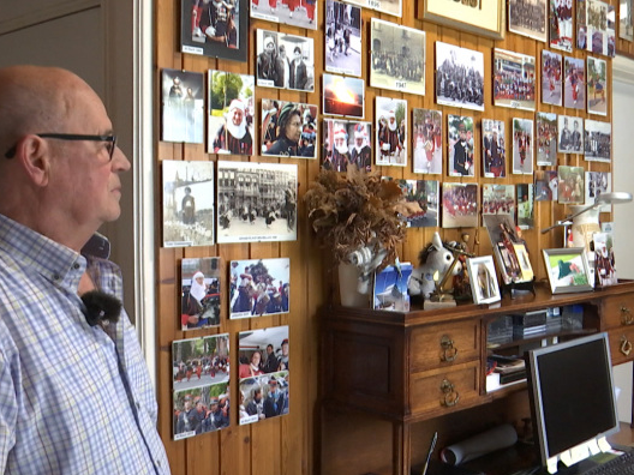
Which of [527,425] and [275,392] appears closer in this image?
[275,392]

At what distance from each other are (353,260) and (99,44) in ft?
2.74

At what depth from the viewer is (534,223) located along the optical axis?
3.08 metres

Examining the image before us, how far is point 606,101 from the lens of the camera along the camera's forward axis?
3483 millimetres

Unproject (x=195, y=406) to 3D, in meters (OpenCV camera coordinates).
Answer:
(-0.29, 0.40, 2.00)

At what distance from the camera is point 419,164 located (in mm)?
2581

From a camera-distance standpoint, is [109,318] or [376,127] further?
[376,127]

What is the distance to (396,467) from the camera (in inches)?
84.2

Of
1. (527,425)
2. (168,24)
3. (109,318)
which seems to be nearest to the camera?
(109,318)

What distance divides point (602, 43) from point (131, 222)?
2375 millimetres

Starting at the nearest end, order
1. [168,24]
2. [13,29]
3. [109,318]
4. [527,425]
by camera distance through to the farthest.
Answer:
[109,318] → [168,24] → [13,29] → [527,425]

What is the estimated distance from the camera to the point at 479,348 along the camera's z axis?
2.33 m

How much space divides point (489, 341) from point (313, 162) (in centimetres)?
79

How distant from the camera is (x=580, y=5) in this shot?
3.30m

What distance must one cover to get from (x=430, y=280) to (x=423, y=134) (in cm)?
48

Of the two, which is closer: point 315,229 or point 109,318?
point 109,318

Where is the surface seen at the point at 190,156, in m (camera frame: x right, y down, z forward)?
(-0.30, -0.19, 1.98)

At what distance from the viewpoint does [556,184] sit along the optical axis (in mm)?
3191

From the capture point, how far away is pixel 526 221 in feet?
9.94

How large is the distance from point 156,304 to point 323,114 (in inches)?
28.2

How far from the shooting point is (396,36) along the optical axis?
2.48 metres

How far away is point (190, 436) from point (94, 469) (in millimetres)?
717

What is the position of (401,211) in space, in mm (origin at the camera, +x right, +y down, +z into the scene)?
(222, -68, 2152)
